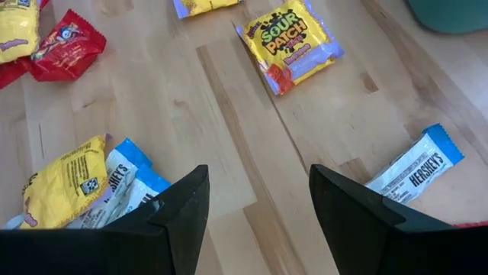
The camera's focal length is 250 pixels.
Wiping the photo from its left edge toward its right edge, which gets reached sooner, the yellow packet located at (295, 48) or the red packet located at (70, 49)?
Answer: the red packet
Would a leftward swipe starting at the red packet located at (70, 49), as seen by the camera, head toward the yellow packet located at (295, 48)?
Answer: no
